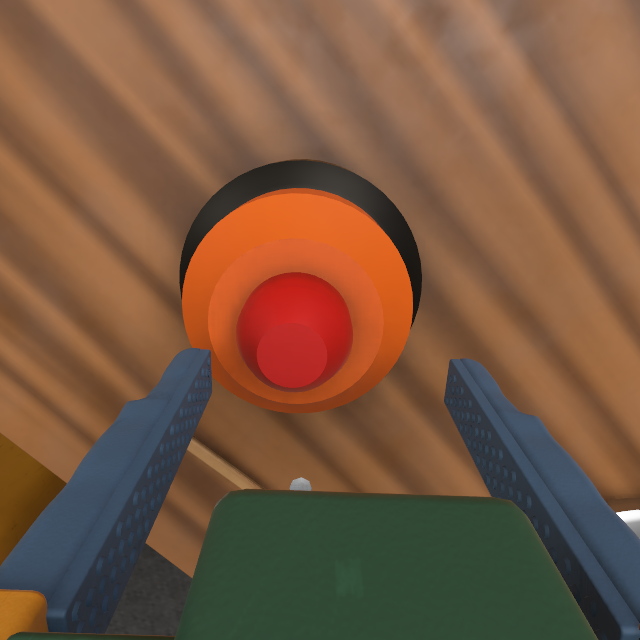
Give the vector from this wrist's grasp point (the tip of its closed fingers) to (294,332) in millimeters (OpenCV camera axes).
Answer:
(-12, -15, -6)

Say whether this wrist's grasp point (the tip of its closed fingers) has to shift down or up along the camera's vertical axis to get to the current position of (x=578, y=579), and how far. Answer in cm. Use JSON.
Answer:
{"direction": "down", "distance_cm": 2.5}

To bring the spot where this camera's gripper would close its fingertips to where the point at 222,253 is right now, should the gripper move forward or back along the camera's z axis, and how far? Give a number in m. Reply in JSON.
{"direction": "forward", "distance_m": 0.023}

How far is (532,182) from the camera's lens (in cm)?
27.4

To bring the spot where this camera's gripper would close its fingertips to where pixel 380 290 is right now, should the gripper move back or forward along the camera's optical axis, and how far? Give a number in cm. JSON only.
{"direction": "forward", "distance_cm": 2.2}

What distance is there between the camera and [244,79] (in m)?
0.256

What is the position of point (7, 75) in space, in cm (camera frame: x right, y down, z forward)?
(-16.5, -12.9, 25.5)

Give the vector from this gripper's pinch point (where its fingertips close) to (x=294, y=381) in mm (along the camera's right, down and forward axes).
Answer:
(-12, 2, 0)

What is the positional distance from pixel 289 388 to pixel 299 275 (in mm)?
42

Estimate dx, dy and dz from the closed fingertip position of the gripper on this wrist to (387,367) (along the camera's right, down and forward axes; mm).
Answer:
(27, 2, 48)

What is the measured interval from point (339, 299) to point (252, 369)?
0.041 metres

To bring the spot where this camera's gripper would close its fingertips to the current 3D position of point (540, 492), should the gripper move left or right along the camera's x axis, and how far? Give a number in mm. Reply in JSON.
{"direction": "right", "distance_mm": 42}

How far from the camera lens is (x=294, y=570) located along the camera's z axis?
0.039m

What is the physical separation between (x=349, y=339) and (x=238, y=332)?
4.1 cm

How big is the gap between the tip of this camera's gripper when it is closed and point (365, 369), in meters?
0.035

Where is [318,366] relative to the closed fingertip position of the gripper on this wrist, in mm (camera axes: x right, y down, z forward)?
(-4, -3, -2)

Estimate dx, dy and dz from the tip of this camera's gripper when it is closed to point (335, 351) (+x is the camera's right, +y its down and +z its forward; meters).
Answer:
(0.002, -0.008, 0.001)

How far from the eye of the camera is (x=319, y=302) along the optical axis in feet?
0.552

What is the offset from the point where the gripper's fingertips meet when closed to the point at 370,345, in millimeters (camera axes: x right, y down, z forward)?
(17, -9, 28)

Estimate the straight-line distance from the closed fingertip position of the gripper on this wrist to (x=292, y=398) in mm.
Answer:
41
